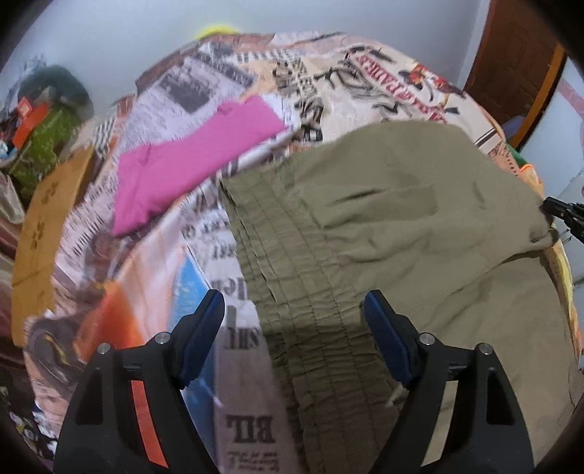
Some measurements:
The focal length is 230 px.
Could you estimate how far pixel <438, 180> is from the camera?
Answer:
About 19.4 centimeters.
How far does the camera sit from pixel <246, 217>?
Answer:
About 17.1 centimeters.
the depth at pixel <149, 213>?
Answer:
About 22.2 centimeters.
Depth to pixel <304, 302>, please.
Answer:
About 12.5 centimeters.
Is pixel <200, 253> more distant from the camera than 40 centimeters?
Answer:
Nope.
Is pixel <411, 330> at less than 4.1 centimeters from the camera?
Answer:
Nope.
